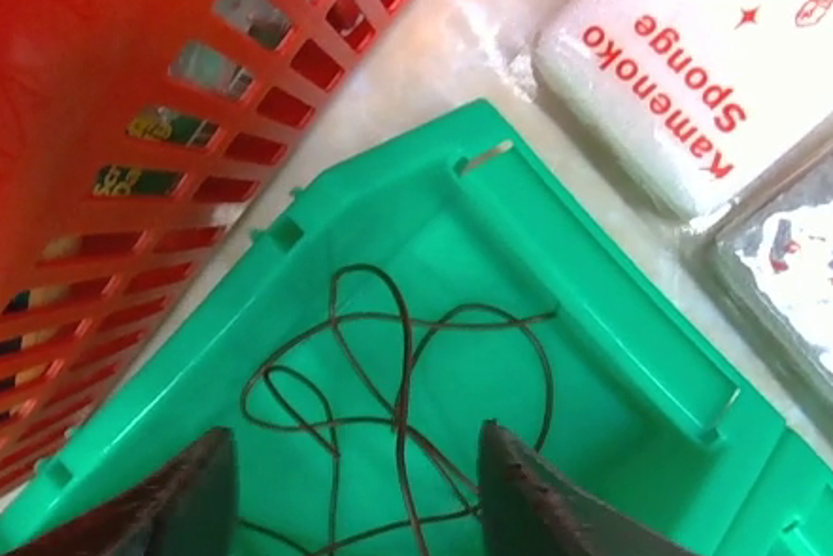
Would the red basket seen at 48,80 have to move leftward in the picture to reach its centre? no
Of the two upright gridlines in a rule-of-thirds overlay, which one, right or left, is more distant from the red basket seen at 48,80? right
